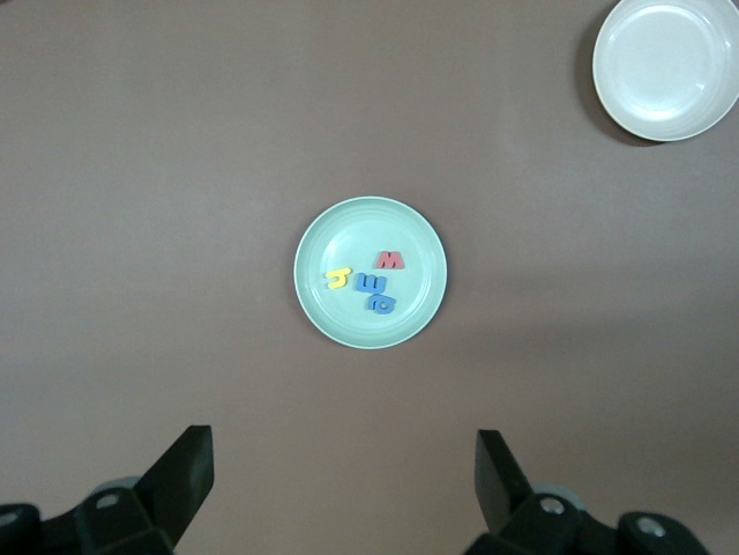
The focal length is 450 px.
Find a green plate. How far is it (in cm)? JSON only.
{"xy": [348, 318], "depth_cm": 61.0}
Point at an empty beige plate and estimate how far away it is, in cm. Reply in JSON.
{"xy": [666, 64], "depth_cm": 58.1}
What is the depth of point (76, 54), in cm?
58.7
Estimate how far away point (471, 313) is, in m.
0.617
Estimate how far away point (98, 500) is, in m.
0.105
